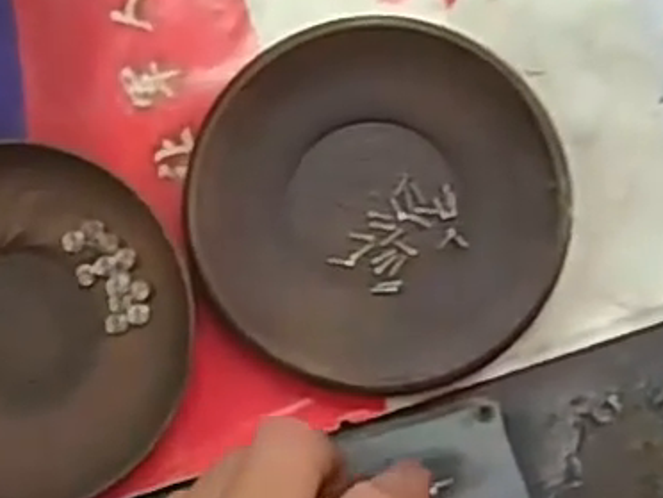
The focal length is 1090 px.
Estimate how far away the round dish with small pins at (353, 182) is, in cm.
34.1
